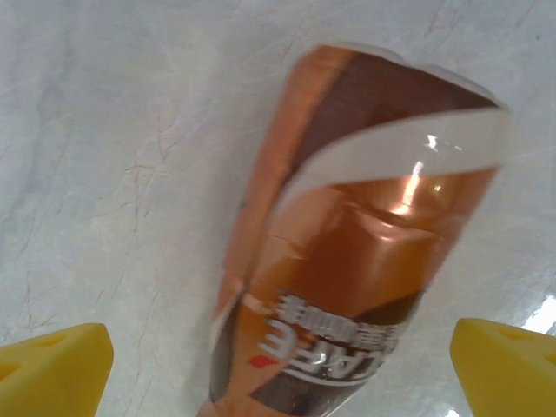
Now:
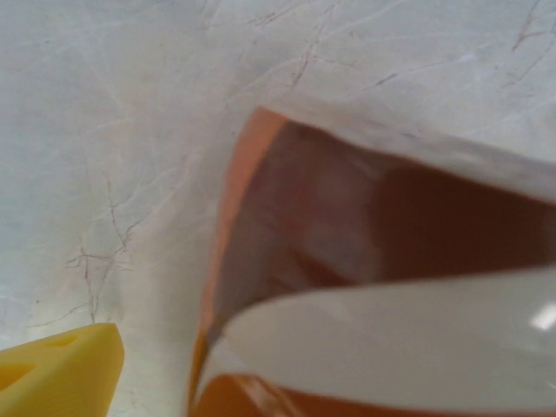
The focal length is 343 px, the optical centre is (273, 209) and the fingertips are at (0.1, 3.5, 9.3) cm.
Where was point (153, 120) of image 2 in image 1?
[192, 74]
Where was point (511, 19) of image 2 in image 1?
[423, 17]
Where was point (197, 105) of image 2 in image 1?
[221, 66]
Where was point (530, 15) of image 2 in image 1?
[436, 14]
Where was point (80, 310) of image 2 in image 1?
[128, 205]
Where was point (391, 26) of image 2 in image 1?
[348, 19]
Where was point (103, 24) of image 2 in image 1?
[167, 12]
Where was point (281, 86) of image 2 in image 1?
[276, 55]
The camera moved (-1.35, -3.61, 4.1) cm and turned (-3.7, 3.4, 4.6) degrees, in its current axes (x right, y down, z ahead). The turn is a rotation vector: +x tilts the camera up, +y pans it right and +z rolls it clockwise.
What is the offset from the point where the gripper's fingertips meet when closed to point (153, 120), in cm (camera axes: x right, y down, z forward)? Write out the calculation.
In image 1: (192, 74)
Lens distortion: small
Without the rotation = (192, 74) rotated by (3.7, -3.4, -4.6) degrees = (156, 53)
Parallax in y = 53 − 120 = -67 px
Pixels from centre = 53 − 209 = -156 px
Depth = (focal length × move down − pixels from centre × move ahead) ÷ parallax = (343 × (-3.61) − (-156) × 4.1) ÷ (-67) = (-1238.23 − (-639.6)) ÷ (-67) = -598.63 ÷ (-67) = 8.9 cm
Right of the camera = (x − centre x) × depth ÷ focal length = (153 − 273) × 8.9 ÷ 343 = -3.1 cm
Down from the camera = (y − centre y) × depth ÷ focal length = (120 − 209) × 8.9 ÷ 343 = -2.3 cm
Offset = (right, down, depth) − fingertips = (-3.1, -2.3, 8.9) − (0.1, 3.5, 9.3) = (-3.2, -5.8, -0.4) cm
Between the fingers? no
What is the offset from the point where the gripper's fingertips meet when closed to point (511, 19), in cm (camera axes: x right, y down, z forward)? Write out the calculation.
In image 1: (423, 17)
Lens distortion: small
Without the rotation = (423, 17) rotated by (3.7, -3.4, -4.6) degrees = (388, -19)
Parallax in x = 388 − 511 = -123 px
Pixels from centre = 388 − 273 = 115 px
Depth = (focal length × move right − pixels from centre × move ahead) ÷ parallax = (343 × (-1.35) − 115 × 4.1) ÷ (-123) = (-463.05 − 471.5) ÷ (-123) = -934.55 ÷ (-123) = 7.6 cm
Right of the camera = (x − centre x) × depth ÷ focal length = (511 − 273) × 7.6 ÷ 343 = 5.3 cm
Down from the camera = (y − centre y) × depth ÷ focal length = (19 − 209) × 7.6 ÷ 343 = -4.2 cm
Offset = (right, down, depth) − fingertips = (5.3, -4.2, 7.6) − (0.1, 3.5, 9.3) = (5.2, -7.7, -1.7) cm
Between the fingers? no
